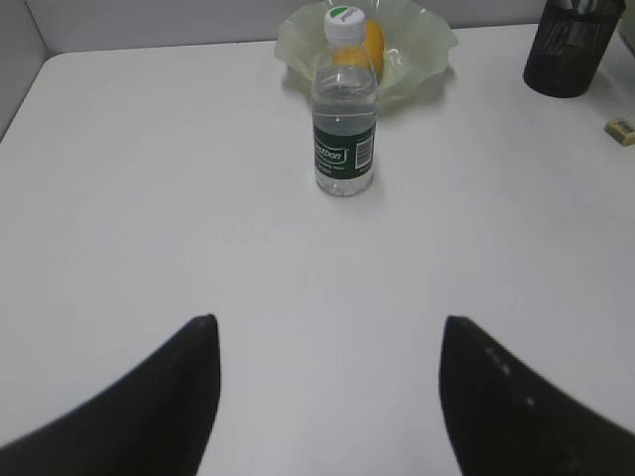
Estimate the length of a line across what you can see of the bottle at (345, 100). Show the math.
Physical size ≈ 5.6 cm
Endpoints: (312, 98), (377, 102)
Size in the image = √((377 - 312)² + (102 - 98)²) = 65 px
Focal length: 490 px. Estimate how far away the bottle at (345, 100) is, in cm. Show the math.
Distance from the camera = focal length · physical size / size in the image = 490 · 5.6 / 65 = 42.2 cm
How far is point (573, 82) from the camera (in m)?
0.572
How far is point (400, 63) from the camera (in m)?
0.641
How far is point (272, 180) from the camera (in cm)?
49.9
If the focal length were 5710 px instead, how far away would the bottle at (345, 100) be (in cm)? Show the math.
Distance from the camera = focal length · physical size / size in the image = 5710 · 5.6 / 65 = 491.9 cm
